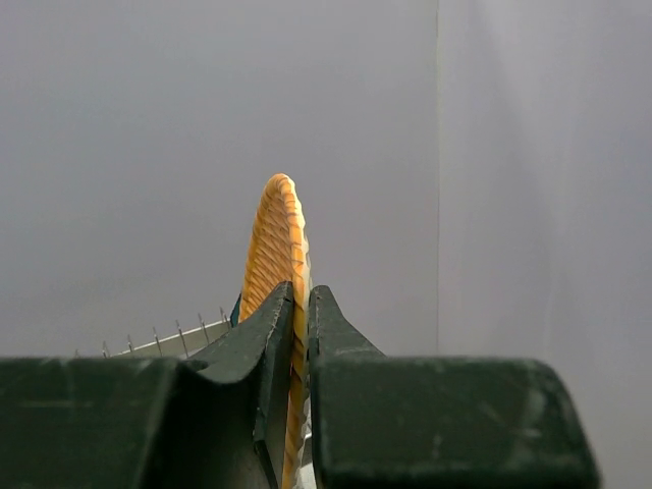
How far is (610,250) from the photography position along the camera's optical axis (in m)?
0.502

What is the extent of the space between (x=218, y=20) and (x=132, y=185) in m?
0.249

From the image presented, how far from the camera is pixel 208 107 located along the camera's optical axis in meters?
0.553

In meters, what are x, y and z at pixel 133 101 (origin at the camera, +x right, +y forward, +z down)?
(-0.239, 0.514, -0.190)

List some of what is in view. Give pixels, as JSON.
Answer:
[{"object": "orange plate", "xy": [277, 235]}]

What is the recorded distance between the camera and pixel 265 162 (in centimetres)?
60.7

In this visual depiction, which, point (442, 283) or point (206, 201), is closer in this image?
point (206, 201)

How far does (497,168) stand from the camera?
0.626 m

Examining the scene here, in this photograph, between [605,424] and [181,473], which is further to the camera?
[605,424]

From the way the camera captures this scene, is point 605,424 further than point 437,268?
No

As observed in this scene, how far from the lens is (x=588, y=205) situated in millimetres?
514

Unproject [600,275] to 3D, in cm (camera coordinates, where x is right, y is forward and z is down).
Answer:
(37.1, 52.0, 3.6)

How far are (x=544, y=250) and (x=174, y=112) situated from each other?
0.562 m

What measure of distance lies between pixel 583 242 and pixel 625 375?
0.597 feet

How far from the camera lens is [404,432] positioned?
3.1 centimetres

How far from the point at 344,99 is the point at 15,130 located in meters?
0.444

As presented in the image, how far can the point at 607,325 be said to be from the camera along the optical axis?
0.527 metres

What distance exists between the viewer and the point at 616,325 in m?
0.517
